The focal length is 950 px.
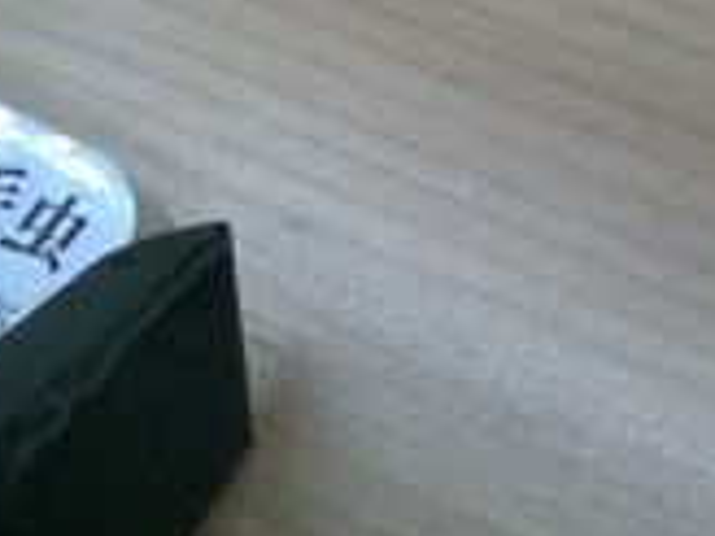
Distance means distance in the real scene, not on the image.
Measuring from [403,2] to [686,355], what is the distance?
58 mm

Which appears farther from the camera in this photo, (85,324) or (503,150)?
(503,150)

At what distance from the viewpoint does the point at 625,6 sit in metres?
0.11

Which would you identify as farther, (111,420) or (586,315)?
(586,315)

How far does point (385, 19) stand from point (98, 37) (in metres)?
0.04

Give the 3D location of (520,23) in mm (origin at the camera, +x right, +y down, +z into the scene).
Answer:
(20, -31, 116)

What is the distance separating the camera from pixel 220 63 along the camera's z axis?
4.85 inches

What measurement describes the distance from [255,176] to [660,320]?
5.0 cm

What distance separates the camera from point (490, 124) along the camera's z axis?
112mm

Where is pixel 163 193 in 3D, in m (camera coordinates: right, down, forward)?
(-0.022, -0.009, 0.117)

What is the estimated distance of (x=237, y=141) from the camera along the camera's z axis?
118mm

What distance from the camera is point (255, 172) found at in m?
0.12

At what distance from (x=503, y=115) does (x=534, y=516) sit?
4.6 centimetres

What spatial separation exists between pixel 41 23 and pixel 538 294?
0.07 m

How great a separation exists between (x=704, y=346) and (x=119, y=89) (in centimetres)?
7.7

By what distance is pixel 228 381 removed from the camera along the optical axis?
0.280ft

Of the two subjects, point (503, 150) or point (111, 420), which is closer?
point (111, 420)

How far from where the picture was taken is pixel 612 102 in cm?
10.9

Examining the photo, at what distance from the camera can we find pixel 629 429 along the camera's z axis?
0.311ft

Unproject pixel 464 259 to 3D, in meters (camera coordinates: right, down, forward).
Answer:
(0.012, -0.001, 0.106)

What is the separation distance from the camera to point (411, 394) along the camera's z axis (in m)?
0.10
